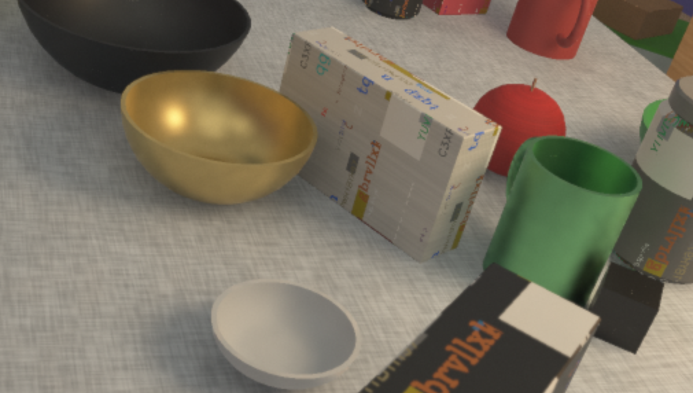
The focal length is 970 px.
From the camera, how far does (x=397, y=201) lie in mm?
631

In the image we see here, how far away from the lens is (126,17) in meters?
0.81

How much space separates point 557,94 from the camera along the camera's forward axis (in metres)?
0.95

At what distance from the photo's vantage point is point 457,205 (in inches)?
24.61

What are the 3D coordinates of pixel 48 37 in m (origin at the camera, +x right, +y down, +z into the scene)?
(-0.209, -0.111, 0.679)

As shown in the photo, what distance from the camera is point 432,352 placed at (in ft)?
0.90

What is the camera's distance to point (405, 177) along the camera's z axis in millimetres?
622

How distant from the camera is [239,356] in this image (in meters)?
0.47

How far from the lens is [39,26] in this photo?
2.224ft

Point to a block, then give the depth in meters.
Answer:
(626, 307), 0.592 meters

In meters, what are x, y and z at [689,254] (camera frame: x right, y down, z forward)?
(0.234, 0.040, 0.670)
